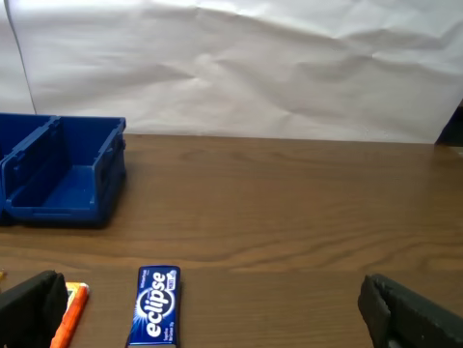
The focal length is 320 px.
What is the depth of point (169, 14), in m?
0.50
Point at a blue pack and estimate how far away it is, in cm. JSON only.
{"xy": [154, 332], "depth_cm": 24.1}
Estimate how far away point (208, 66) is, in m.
0.55
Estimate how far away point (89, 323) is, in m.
0.27
